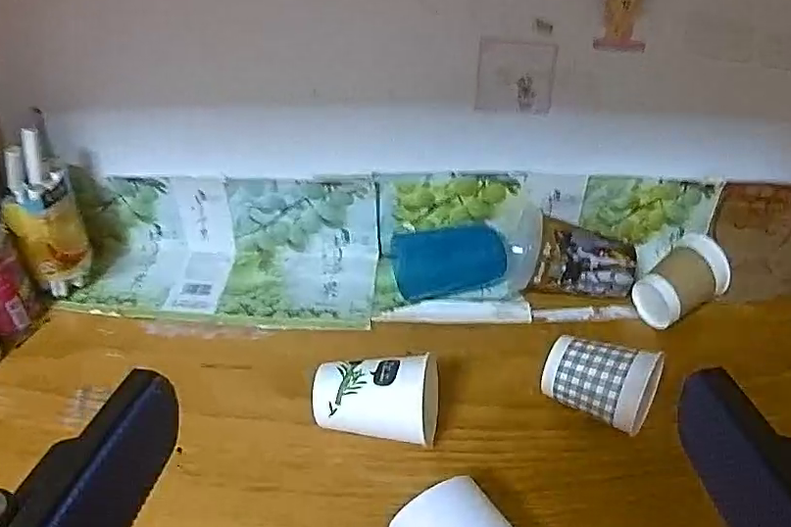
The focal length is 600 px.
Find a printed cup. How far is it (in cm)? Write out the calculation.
Position in the image: (379, 395)
Edge pixels: (374, 359), (374, 436)
Size in the image = 436 − 359 = 77 px
Real size ≈ 5.6 cm
Depth = focal length × real size / size in the image = 600 × 5.6 / 77 = 43.6 cm
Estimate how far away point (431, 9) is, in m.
0.49
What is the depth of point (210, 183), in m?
0.58
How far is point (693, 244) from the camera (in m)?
0.54
